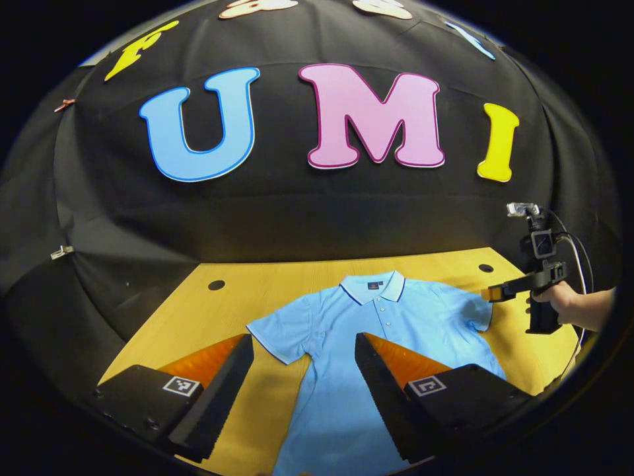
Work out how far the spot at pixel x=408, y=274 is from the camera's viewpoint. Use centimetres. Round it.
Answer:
54 centimetres
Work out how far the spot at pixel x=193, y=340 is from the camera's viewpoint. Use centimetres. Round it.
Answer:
34 centimetres
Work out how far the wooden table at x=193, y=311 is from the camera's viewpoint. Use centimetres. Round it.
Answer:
44 centimetres
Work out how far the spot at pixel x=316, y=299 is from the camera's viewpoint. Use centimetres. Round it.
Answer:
48 centimetres
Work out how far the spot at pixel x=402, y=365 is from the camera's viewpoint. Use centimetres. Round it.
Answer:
9 centimetres
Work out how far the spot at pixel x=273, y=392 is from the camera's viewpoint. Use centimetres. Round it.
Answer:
24 centimetres
